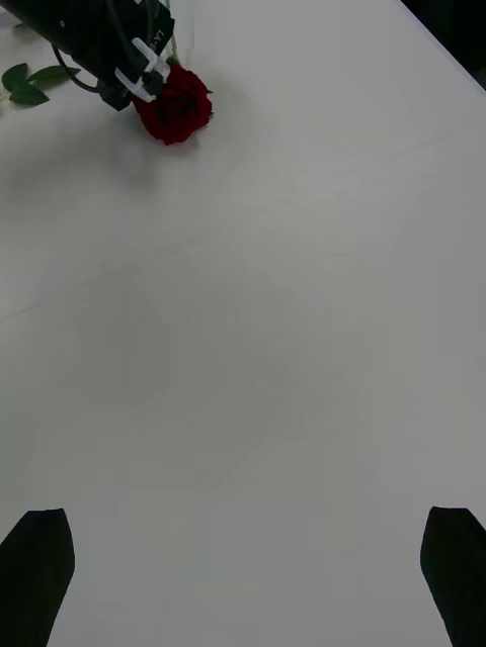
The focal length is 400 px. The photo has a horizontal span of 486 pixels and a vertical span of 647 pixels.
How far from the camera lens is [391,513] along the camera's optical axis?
1.049 feet

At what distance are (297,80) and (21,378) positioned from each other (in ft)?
1.57

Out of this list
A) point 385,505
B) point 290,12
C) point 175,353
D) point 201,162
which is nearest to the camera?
point 385,505

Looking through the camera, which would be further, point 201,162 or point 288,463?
point 201,162

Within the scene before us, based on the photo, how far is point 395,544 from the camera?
0.31 metres

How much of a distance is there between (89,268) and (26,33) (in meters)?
0.45

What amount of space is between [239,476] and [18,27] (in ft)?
2.41

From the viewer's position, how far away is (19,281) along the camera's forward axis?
1.466ft

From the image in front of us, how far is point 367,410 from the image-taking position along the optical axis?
0.35 m

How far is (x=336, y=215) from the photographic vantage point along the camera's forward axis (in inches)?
16.63

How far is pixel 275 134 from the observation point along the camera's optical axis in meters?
0.47

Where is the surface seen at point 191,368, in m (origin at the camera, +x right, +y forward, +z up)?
(-0.044, 0.384, -0.042)

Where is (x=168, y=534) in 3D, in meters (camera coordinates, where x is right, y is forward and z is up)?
(-0.059, 0.336, -0.178)

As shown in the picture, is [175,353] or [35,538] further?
[175,353]

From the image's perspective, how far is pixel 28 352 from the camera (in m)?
0.41

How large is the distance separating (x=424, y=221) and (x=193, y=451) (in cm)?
32.3

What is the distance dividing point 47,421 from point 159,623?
0.666 feet

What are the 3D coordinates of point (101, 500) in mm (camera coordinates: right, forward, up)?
(-121, 352, -157)

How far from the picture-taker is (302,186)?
441 mm

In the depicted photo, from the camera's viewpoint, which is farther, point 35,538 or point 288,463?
point 288,463

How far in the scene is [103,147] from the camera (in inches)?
19.75

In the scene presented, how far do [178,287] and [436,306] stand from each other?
0.25 m

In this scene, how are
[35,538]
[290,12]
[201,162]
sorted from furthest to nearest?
[290,12]
[201,162]
[35,538]
